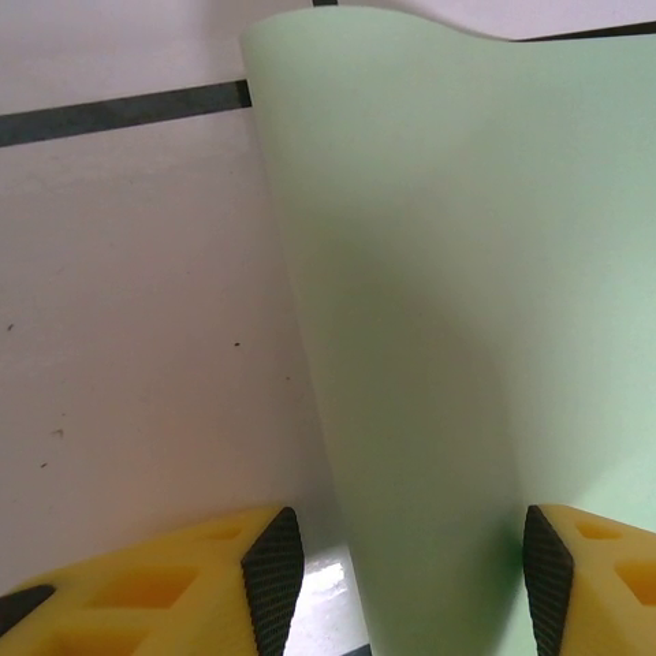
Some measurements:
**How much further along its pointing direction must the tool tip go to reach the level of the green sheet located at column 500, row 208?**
about 2.7 centimetres

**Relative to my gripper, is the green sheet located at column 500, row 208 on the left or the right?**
right

